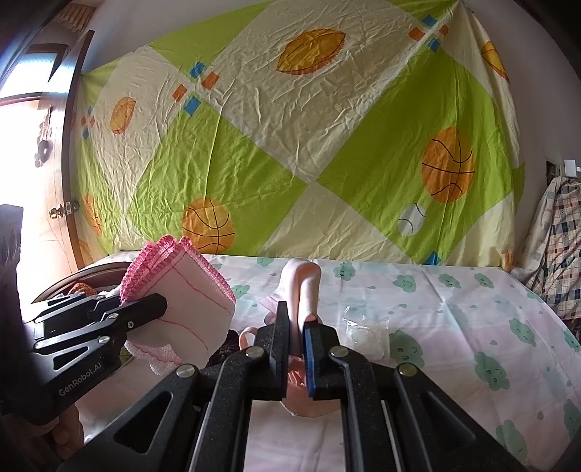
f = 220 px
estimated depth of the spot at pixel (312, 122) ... 14.7 inches
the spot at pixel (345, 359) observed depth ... 2.9 inches
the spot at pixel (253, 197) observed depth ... 17.8 inches
